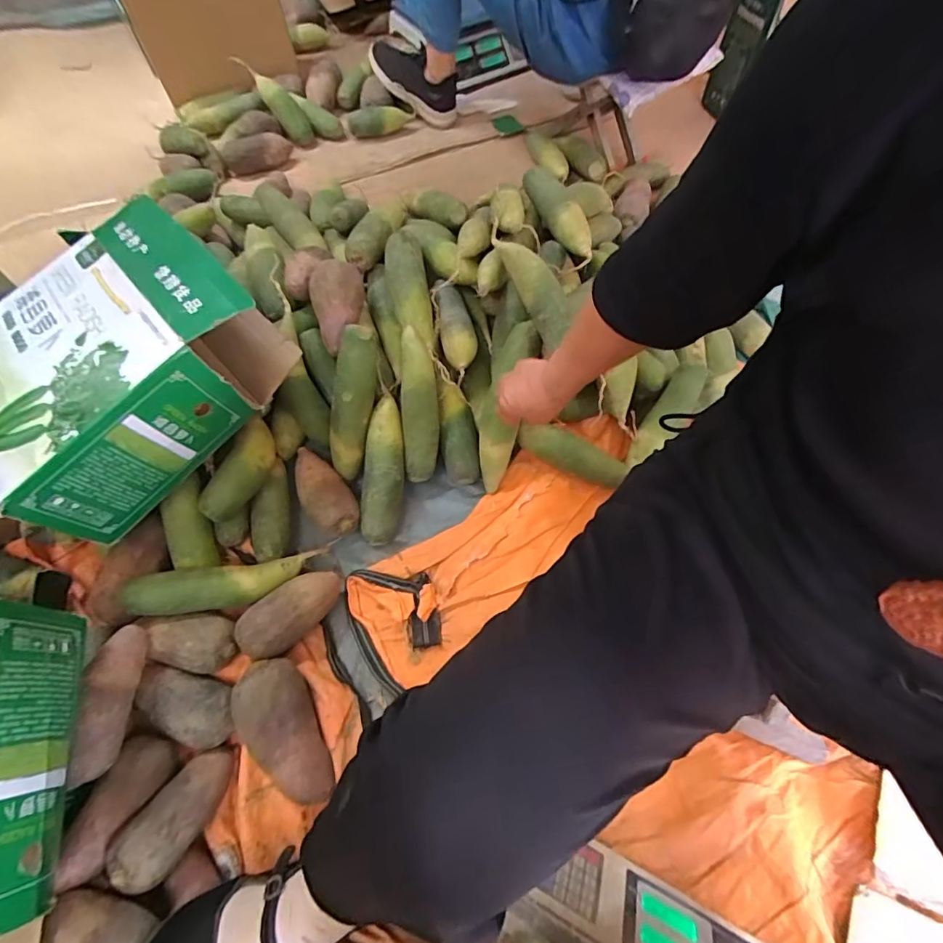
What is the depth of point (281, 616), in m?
0.62
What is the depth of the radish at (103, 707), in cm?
55.8
